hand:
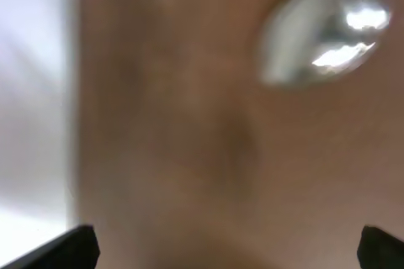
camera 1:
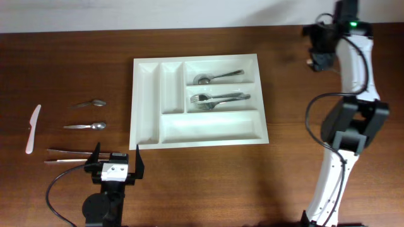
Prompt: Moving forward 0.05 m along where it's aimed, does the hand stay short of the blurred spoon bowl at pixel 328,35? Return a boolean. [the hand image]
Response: True

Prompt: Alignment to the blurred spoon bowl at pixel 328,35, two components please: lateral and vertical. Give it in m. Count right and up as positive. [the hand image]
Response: [0.052, 0.062]

